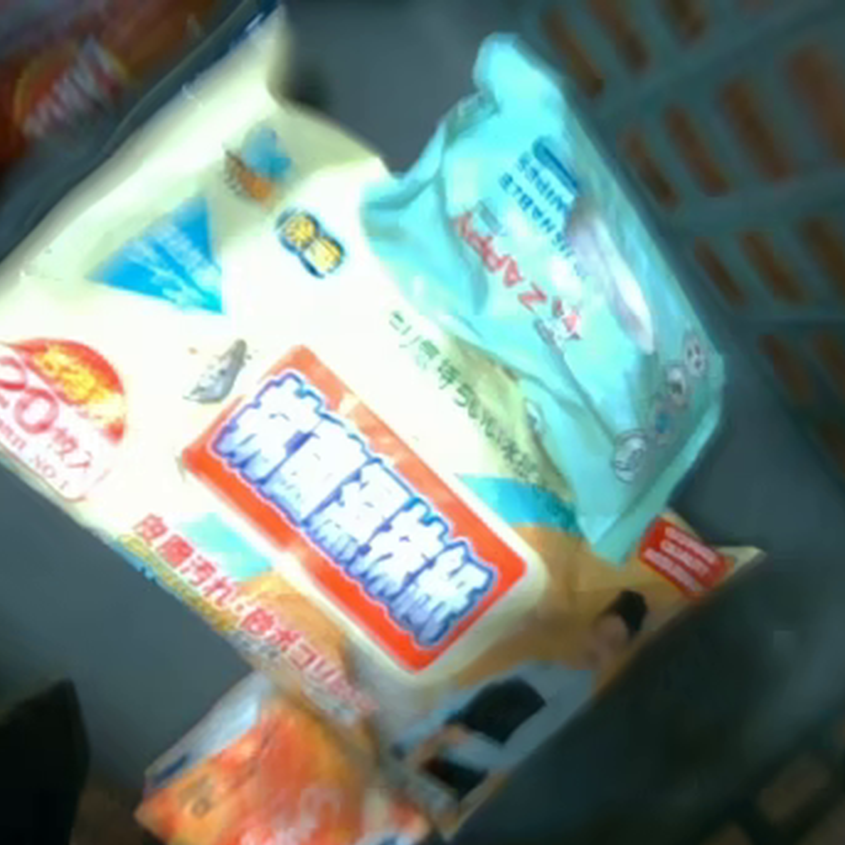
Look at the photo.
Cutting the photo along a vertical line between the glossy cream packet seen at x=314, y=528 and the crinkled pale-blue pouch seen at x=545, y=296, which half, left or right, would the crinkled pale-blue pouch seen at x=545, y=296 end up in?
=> right
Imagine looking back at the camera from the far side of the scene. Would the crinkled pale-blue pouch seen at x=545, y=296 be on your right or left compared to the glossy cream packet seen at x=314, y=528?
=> left
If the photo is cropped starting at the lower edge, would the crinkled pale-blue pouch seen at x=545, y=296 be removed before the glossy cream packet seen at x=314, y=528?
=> no
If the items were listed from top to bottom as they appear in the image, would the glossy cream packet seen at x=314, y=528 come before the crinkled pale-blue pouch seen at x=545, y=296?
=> no
